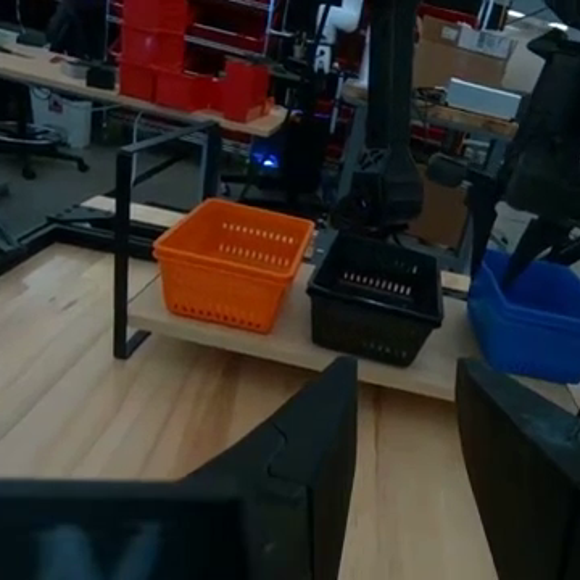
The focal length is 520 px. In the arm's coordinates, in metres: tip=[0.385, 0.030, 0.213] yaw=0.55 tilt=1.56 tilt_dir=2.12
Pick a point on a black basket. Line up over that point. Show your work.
Black basket: at (372, 335)
Spot straight below the gripper: below the picture
Error right in the picture ≈ 0.020 m
Error up in the picture ≈ 0.304 m
Picture right, in the arm's axes = (cos(yaw), sin(yaw)) = (cos(0.55), sin(0.55)) = (0.853, 0.523)
Picture up, in the arm's axes = (-sin(yaw), cos(yaw)) = (-0.523, 0.853)
Move = error right × picture right + error up × picture up = 0.020 × (0.853, 0.523) + 0.304 × (-0.523, 0.853) = (-0.142, 0.270) m
Goal = tip + move = (0.385, 0.030) + (-0.142, 0.270) = (0.243, 0.300) m
Length of the move = √((-0.142)² + 0.270²) = 0.305 m
Lined up to begin with (within 0.02 m)? 0.305 ≥ 0.02, so no
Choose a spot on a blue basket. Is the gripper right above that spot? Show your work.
Blue basket: at (545, 327)
Spot straight below the gripper: below the picture
Error right in the picture ≈ 0.158 m
Error up in the picture ≈ 0.302 m
Picture right, in the arm's axes = (cos(yaw), sin(yaw)) = (cos(0.55), sin(0.55)) = (0.853, 0.523)
Picture up, in the arm's axes = (-sin(yaw), cos(yaw)) = (-0.523, 0.853)
Move = error right × picture right + error up × picture up = 0.158 × (0.853, 0.523) + 0.302 × (-0.523, 0.853) = (-0.023, 0.340) m
Goal = tip + move = (0.385, 0.030) + (-0.023, 0.340) = (0.362, 0.370) m
Length of the move = √((-0.023)² + 0.340²) = 0.341 m
Lined up (within 0.02 m)? 0.341 ≥ 0.02, so no
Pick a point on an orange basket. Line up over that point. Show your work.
Orange basket: at (226, 268)
Spot straight below the gripper: below the picture
Error right in the picture ≈ -0.107 m
Error up in the picture ≈ 0.297 m
Picture right, in the arm's axes = (cos(yaw), sin(yaw)) = (cos(0.55), sin(0.55)) = (0.853, 0.523)
Picture up, in the arm's axes = (-sin(yaw), cos(yaw)) = (-0.523, 0.853)
Move = error right × picture right + error up × picture up = -0.107 × (0.853, 0.523) + 0.297 × (-0.523, 0.853) = (-0.247, 0.197) m
Goal = tip + move = (0.385, 0.030) + (-0.247, 0.197) = (0.138, 0.227) m
Length of the move = √((-0.247)² + 0.197²) = 0.316 m
Lined up to begin with (within 0.02 m)? 0.316 ≥ 0.02, so no
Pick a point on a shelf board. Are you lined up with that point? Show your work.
Shelf board: at (426, 379)
Spot straight below the gripper: below the picture
Error right in the picture ≈ 0.074 m
Error up in the picture ≈ 0.303 m
Picture right, in the arm's axes = (cos(yaw), sin(yaw)) = (cos(0.55), sin(0.55)) = (0.853, 0.523)
Picture up, in the arm's axes = (-sin(yaw), cos(yaw)) = (-0.523, 0.853)
Move = error right × picture right + error up × picture up = 0.074 × (0.853, 0.523) + 0.303 × (-0.523, 0.853) = (-0.095, 0.297) m
Goal = tip + move = (0.385, 0.030) + (-0.095, 0.297) = (0.290, 0.327) m
Length of the move = √((-0.095)² + 0.297²) = 0.312 m
Lined up (within 0.02 m)? 0.312 ≥ 0.02, so no
